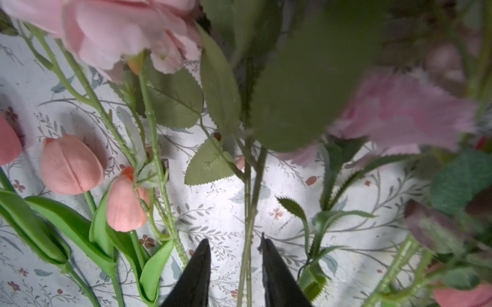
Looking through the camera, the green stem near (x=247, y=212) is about one hundred thirty-seven millimetres away.
